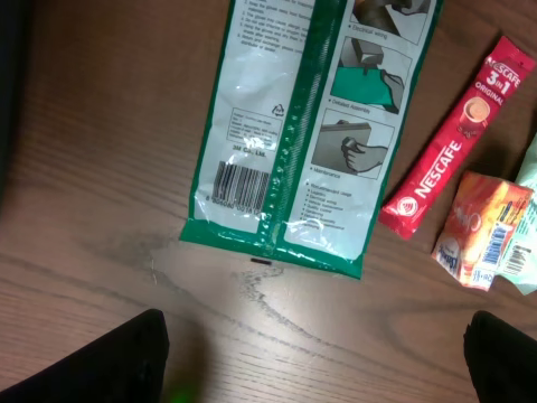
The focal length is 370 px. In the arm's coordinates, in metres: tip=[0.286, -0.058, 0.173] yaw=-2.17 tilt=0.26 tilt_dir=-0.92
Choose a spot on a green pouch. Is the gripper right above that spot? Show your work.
Green pouch: at (301, 123)
Where the gripper would land: (293, 200)
Error right in the image ≈ 0.005 m
Error up in the image ≈ 0.053 m
Image right, in the arm's axes = (cos(yaw), sin(yaw)) = (cos(-2.17), sin(-2.17)) = (-0.564, -0.826)
Image up, in the arm's axes = (-sin(yaw), cos(yaw)) = (0.826, -0.564)
Move = error right × image right + error up × image up = 0.005 × (-0.564, -0.826) + 0.053 × (0.826, -0.564) = (0.041, -0.034) m
Goal = tip + move = (0.286, -0.058) + (0.041, -0.034) = (0.327, -0.092) m
Distance to move = √(0.041² + (-0.034)²) = 0.053 m
Lined up (within 0.02 m)? 0.053 ≥ 0.02, so no
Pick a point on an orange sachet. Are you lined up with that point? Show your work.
Orange sachet: at (484, 228)
Where the gripper would land: (293, 200)
Error right in the image ≈ 0.122 m
Error up in the image ≈ -0.012 m
Image right, in the arm's axes = (cos(yaw), sin(yaw)) = (cos(-2.17), sin(-2.17)) = (-0.564, -0.826)
Image up, in the arm's axes = (-sin(yaw), cos(yaw)) = (0.826, -0.564)
Move = error right × image right + error up × image up = 0.122 × (-0.564, -0.826) + (-0.012) × (0.826, -0.564) = (-0.079, -0.094) m
Goal = tip + move = (0.286, -0.058) + (-0.079, -0.094) = (0.207, -0.152) m
Distance to move = √((-0.079)² + (-0.094)²) = 0.123 m
Lined up (within 0.02 m)? 0.123 ≥ 0.02, so no
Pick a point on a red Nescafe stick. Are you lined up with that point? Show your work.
Red Nescafe stick: at (458, 141)
Where the gripper would land: (293, 200)
Error right in the image ≈ 0.119 m
Error up in the image ≈ 0.041 m
Image right, in the arm's axes = (cos(yaw), sin(yaw)) = (cos(-2.17), sin(-2.17)) = (-0.564, -0.826)
Image up, in the arm's axes = (-sin(yaw), cos(yaw)) = (0.826, -0.564)
Move = error right × image right + error up × image up = 0.119 × (-0.564, -0.826) + 0.041 × (0.826, -0.564) = (-0.033, -0.121) m
Goal = tip + move = (0.286, -0.058) + (-0.033, -0.121) = (0.253, -0.179) m
Distance to move = √((-0.033)² + (-0.121)²) = 0.125 m
Lined up (within 0.02 m)? 0.125 ≥ 0.02, so no
